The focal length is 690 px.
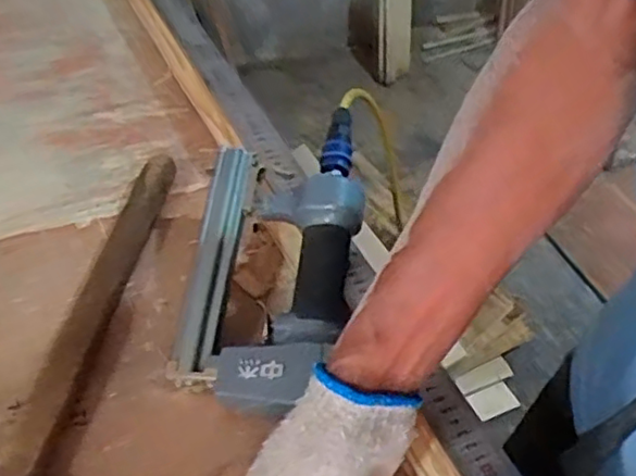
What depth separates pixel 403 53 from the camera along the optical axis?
7.152 ft

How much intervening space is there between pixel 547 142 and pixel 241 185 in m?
0.269

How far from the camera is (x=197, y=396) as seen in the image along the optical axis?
52.0 cm

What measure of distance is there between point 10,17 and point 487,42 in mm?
1694

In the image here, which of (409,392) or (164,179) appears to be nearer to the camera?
(409,392)

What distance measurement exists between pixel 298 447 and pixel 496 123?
8.37 inches

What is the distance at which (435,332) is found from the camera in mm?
395

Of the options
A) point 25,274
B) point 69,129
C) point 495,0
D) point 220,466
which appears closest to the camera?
point 220,466

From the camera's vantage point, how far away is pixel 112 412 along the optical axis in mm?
509

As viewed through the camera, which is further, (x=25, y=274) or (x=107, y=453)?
(x=25, y=274)

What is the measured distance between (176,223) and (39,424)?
9.84 inches

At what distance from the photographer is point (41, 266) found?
62.2 cm

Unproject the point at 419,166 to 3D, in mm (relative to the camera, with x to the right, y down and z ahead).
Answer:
(277, -189, 1923)

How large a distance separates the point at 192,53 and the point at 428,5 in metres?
1.526

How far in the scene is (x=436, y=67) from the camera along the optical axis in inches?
88.99

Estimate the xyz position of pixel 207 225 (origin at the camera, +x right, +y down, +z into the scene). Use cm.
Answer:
(-8.9, -0.9, 56.1)

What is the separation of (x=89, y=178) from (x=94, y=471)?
12.87 inches

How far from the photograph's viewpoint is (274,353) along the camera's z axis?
0.476m

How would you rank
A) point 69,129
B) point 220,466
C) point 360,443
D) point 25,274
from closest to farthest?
point 360,443 < point 220,466 < point 25,274 < point 69,129

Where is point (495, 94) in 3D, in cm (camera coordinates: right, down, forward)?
(10.1, -8.0, 40.3)

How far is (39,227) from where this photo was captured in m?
0.658

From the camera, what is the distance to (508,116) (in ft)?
1.302

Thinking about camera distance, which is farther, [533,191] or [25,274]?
[25,274]
